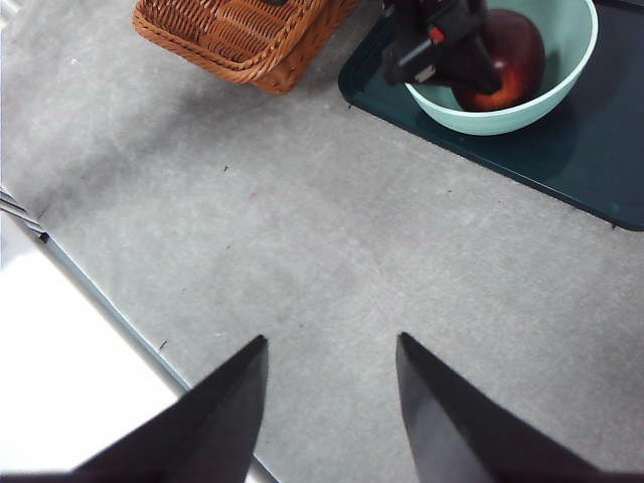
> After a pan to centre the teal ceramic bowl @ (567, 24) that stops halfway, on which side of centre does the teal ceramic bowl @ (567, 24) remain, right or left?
right
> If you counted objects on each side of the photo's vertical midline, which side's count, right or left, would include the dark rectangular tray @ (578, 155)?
right
